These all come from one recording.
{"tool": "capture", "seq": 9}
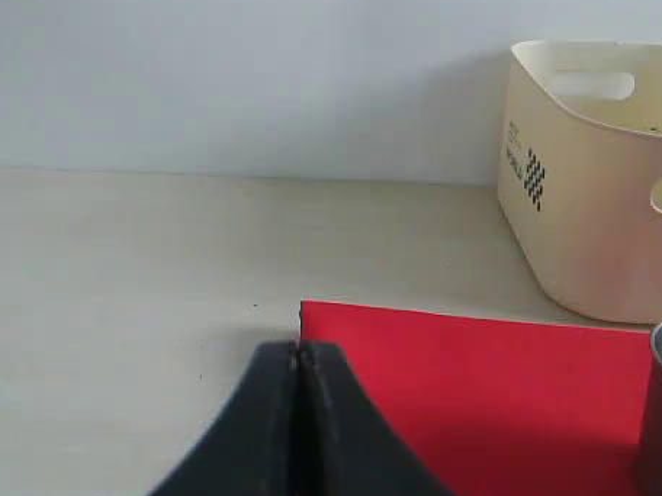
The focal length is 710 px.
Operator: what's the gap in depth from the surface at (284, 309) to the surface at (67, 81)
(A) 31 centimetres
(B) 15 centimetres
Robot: B
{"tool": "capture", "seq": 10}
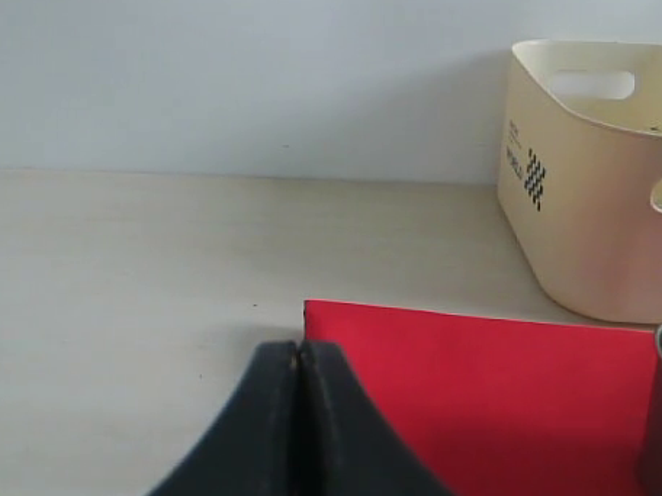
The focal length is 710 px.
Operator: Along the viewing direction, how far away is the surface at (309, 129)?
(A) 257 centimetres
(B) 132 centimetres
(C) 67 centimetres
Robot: C
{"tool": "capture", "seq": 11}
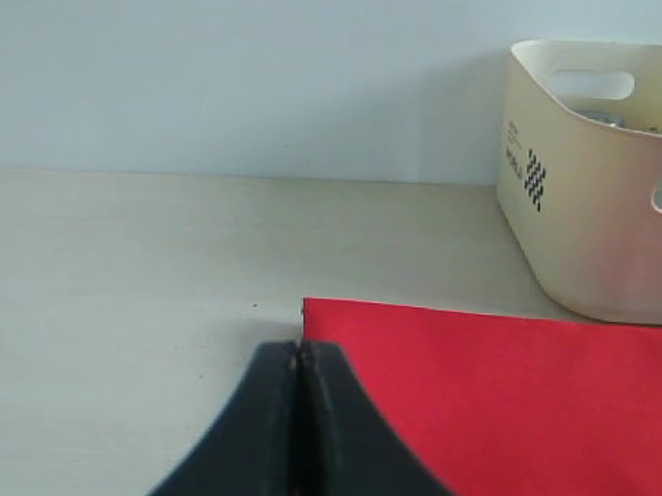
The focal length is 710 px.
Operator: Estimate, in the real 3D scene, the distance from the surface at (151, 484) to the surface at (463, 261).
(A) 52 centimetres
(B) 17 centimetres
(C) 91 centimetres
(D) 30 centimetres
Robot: D
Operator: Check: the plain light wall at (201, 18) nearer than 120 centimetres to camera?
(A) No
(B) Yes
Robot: B
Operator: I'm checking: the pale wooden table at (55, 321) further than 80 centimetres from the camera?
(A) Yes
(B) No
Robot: B
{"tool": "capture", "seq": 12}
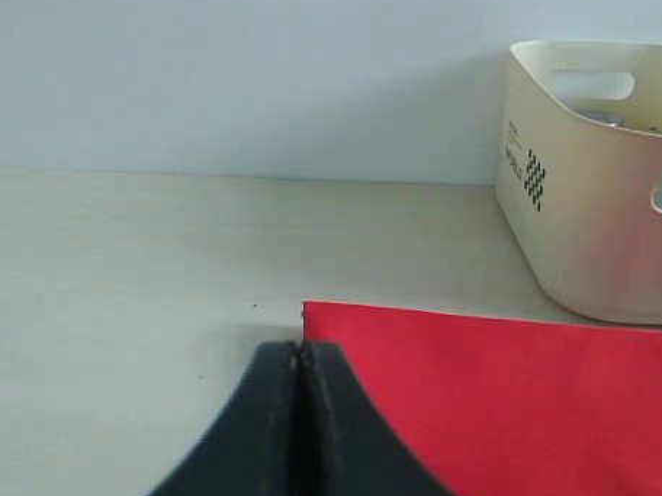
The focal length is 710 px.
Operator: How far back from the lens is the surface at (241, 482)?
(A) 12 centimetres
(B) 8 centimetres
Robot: B
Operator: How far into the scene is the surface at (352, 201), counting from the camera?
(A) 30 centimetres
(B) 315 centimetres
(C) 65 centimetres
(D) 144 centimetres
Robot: C
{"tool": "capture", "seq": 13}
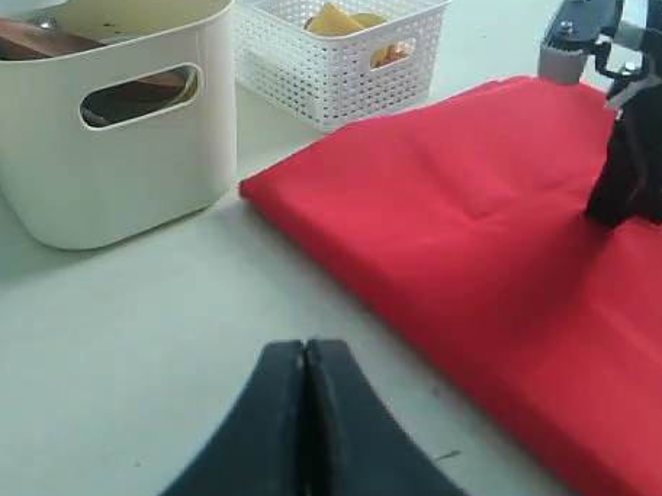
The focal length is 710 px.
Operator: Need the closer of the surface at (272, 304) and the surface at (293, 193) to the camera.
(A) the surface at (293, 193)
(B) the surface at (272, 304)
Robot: B
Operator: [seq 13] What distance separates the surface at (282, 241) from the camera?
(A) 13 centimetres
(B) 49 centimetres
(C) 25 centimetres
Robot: B
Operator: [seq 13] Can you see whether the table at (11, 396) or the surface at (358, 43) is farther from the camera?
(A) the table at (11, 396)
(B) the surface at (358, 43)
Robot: B
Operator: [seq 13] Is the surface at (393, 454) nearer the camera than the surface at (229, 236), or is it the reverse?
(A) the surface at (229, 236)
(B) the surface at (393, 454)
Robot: B
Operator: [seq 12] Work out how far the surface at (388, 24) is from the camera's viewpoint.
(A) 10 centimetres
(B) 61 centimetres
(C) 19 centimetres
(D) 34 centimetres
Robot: B
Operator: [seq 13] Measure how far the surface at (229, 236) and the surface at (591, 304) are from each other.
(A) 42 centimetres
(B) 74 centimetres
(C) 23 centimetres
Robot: C
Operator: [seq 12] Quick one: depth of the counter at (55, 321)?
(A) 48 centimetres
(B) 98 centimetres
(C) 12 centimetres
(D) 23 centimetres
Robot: A
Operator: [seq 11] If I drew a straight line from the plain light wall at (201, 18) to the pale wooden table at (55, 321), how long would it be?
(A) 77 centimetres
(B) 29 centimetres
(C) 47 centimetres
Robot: B
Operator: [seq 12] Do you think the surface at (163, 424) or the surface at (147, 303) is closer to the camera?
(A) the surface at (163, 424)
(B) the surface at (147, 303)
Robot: A
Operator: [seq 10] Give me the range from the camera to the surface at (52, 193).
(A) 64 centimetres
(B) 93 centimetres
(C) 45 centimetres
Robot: A
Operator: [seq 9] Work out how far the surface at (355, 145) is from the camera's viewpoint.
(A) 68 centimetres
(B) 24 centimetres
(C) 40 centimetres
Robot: A
